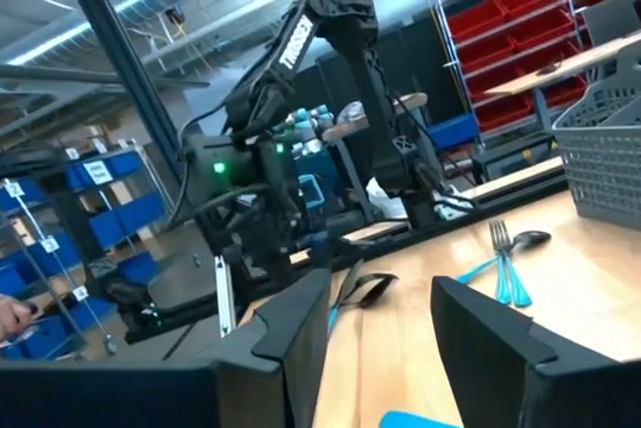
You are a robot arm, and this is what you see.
how far is the light-blue handle seen at <470, 275> away from the gripper tips
a. 423 mm
b. 710 mm
a.
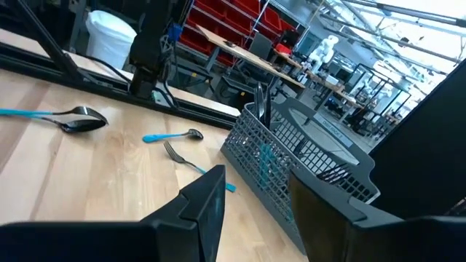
how far is the fork seen at <175, 156> away from the gripper tips
a. 202 mm
b. 391 mm
b.
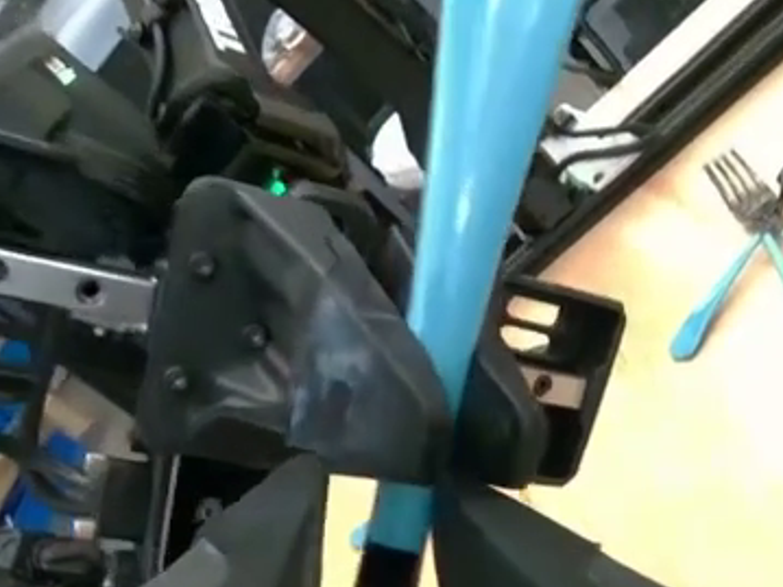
how far is the fork seen at <749, 197> away from the gripper tips
a. 676 mm
b. 421 mm
b.
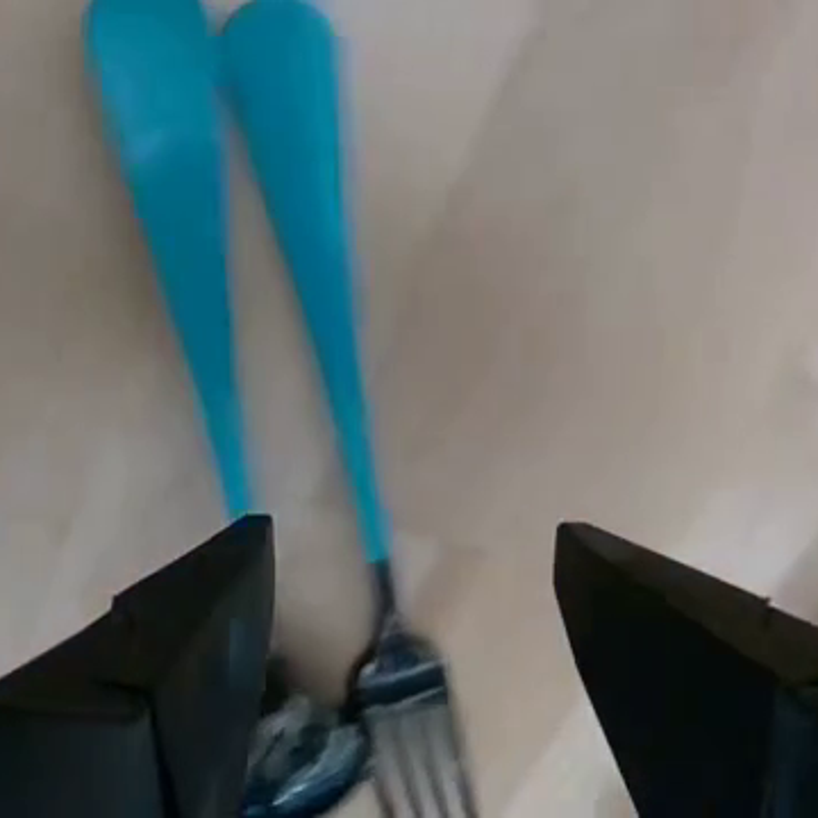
how far is the blue-handled utensil seen at <280, 46> away from the gripper tips
a. 52 mm
b. 85 mm
b.
